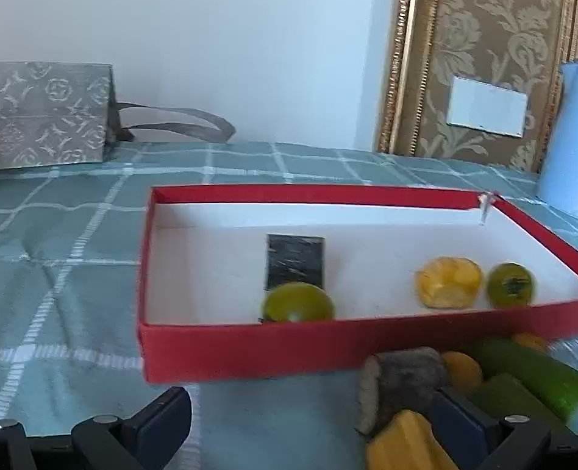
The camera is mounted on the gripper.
Q: Report the depth value at pixel x=554, y=88. Tell me briefly.
A: Pixel x=554, y=88 appears at a camera distance of 0.790 metres.
Q: Please compute the straight-line distance between pixel x=557, y=139 and pixel x=148, y=180. Tell me briefly.
A: The Euclidean distance from pixel x=557, y=139 to pixel x=148, y=180 measures 0.552 metres.
Q: Looking at this photo, would you say pixel x=147, y=56 is nearer to the camera than pixel x=199, y=375?
A: No
Q: Tell me how far into the scene pixel x=148, y=180 sits, measured from the camera. Tell me briefly.
A: The depth at pixel x=148, y=180 is 0.466 metres.
Q: Which is nearer to us in this shot, pixel x=217, y=143 or pixel x=417, y=106? Use a full sentence.
A: Between pixel x=217, y=143 and pixel x=417, y=106, the one that comes first in depth is pixel x=217, y=143.
Q: Could you estimate how far pixel x=557, y=139 is from the camera? Use a full sentence.
A: As far as I can tell, pixel x=557, y=139 is 0.573 metres from the camera.
Q: What's the 3D distance pixel x=147, y=56 to pixel x=417, y=106? Use a full sentence.
A: The segment joining pixel x=147, y=56 and pixel x=417, y=106 has a length of 0.480 metres.
